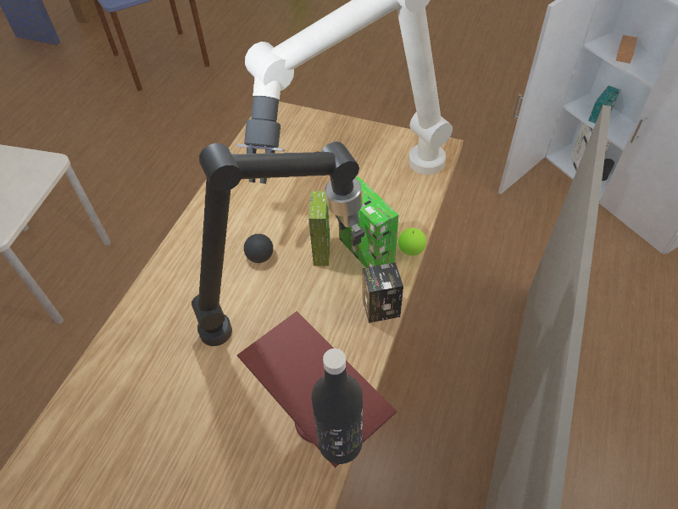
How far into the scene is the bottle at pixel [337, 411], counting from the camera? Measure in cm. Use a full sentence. The bottle at pixel [337, 411] is at a depth of 83 centimeters.
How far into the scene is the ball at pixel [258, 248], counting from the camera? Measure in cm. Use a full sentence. The ball at pixel [258, 248] is at a depth of 143 centimeters.
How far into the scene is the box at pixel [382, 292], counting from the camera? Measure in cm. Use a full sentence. The box at pixel [382, 292] is at a depth of 127 centimeters.
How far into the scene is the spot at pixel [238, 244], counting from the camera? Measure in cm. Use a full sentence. The spot at pixel [238, 244] is at a depth of 152 centimeters.
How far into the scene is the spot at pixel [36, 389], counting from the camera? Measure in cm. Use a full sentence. The spot at pixel [36, 389] is at a depth of 199 centimeters.
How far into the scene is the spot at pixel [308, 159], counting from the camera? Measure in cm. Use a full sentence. The spot at pixel [308, 159] is at a depth of 107 centimeters.
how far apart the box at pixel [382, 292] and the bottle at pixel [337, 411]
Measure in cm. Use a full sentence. A straight line from the box at pixel [382, 292] to the bottle at pixel [337, 411] would be 47 centimeters long.
